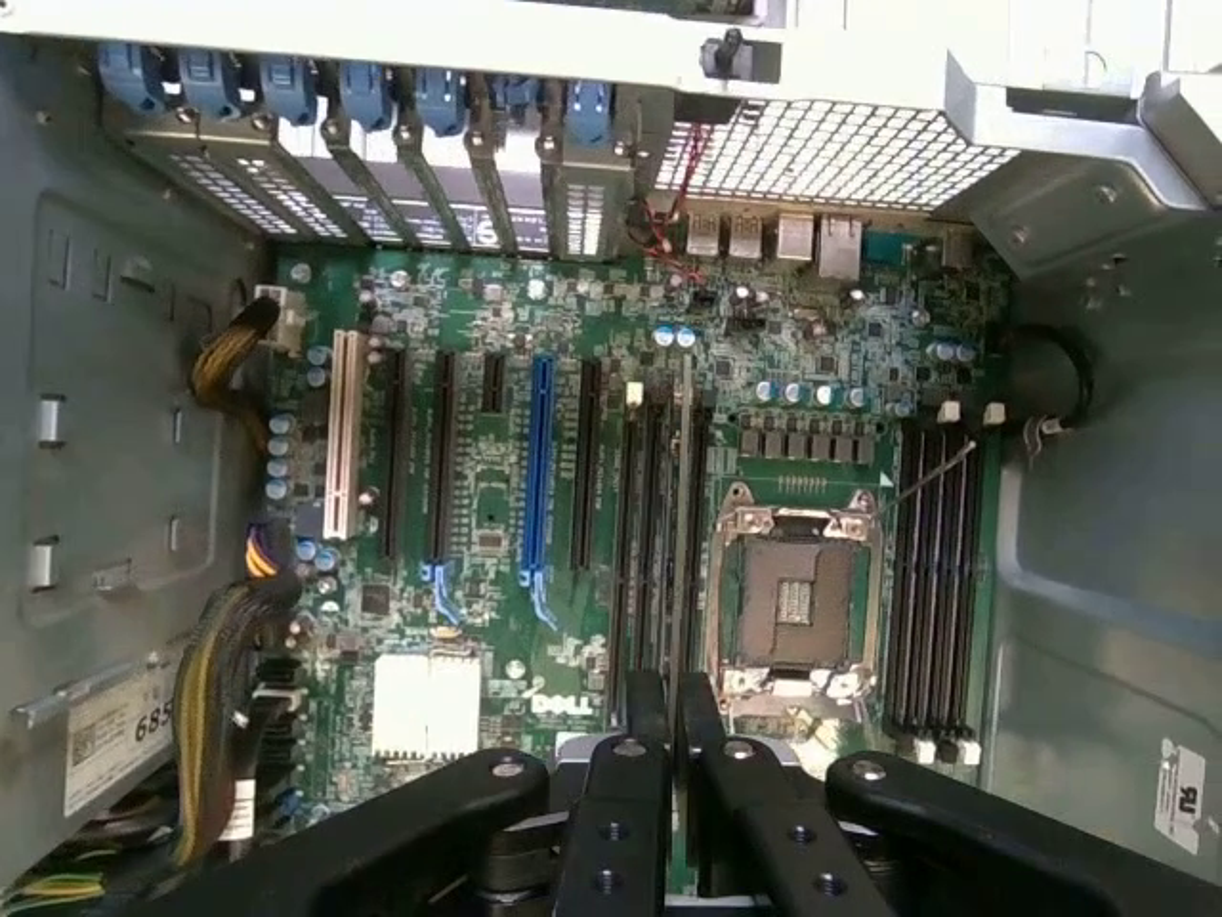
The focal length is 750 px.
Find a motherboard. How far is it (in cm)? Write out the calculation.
Position in the image: (554, 478)
Endpoints: (292, 536), (989, 513)
Apparent size = sqrt((989 - 292)^2 + (536 - 513)^2) = 697 px
Actual size ≈ 30.5 cm
Depth = focal length * actual size / apparent size = 750 * 30.5 / 697 = 32.8 cm
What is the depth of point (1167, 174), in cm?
20.1
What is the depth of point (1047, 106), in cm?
19.9
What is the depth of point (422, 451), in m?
0.323
